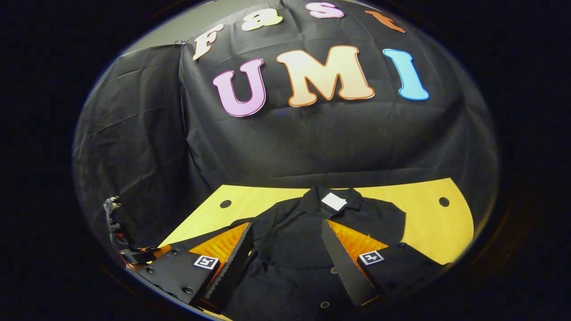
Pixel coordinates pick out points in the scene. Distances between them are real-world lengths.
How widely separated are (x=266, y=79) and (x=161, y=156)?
0.748 metres

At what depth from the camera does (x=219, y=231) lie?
39.7 centimetres

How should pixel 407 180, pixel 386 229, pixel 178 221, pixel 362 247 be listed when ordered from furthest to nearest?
pixel 178 221 > pixel 407 180 > pixel 386 229 > pixel 362 247

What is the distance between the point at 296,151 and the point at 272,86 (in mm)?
355

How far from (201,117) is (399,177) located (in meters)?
1.140

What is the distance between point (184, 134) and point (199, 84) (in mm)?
394

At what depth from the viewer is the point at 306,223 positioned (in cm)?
37.9

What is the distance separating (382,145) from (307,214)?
18.47 inches

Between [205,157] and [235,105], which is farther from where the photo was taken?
[205,157]

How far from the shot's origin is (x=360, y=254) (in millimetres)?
75

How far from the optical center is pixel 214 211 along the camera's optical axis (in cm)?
51.0

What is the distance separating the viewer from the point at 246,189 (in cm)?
63.6

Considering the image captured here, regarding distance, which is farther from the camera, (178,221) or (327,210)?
(178,221)

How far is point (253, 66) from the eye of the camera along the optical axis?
486 mm

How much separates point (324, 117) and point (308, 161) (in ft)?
0.790

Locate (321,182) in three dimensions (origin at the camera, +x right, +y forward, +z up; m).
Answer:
(0.199, 0.708, -0.045)

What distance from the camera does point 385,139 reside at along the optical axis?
0.503 m

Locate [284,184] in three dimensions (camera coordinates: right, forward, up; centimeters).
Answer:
(1.5, 78.0, -6.0)

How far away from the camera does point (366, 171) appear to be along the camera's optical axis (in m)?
0.606

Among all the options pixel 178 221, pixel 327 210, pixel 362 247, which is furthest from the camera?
pixel 178 221

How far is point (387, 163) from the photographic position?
0.550 m

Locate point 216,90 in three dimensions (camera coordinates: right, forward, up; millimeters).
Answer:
(-343, 602, 502)

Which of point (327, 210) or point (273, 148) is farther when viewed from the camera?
point (273, 148)
